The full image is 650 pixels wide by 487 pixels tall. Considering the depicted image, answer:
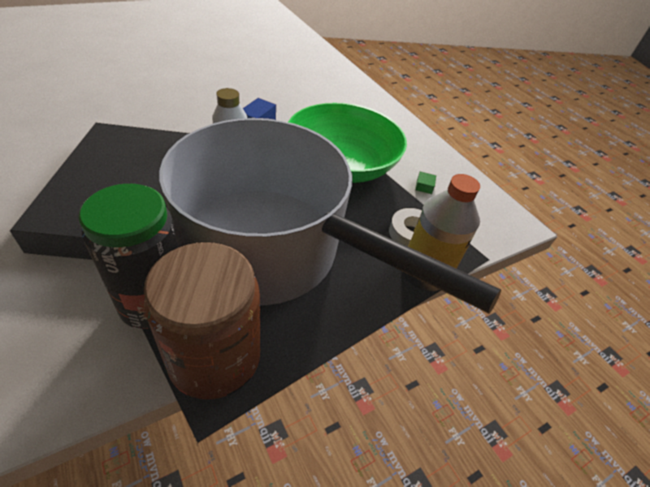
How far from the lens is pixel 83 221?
32.8cm

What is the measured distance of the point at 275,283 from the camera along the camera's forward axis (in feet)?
1.42

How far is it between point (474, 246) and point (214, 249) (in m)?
0.37

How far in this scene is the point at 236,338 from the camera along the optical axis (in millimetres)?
319

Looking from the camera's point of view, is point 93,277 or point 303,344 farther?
point 93,277

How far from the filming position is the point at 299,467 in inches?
43.13

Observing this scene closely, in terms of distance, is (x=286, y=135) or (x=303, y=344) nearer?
(x=303, y=344)

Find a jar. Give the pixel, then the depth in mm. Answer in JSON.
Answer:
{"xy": [127, 243], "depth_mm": 329}

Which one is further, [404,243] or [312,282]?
[404,243]

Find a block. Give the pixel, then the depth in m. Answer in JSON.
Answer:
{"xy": [426, 183], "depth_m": 0.618}

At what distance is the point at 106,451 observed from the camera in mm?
1071

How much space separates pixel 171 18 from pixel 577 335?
5.327 feet

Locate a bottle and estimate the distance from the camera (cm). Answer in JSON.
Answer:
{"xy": [447, 225], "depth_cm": 42.5}

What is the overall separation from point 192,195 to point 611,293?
1747 mm

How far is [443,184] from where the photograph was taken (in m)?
0.65

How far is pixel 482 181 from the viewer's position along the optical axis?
26.15 inches

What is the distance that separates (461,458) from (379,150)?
947 mm

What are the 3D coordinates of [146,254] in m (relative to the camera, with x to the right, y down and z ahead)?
(-0.149, 0.009, 0.344)

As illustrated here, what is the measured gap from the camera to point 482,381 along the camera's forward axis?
1321 mm

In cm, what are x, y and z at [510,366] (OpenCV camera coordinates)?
(61.8, 41.0, 137.0)
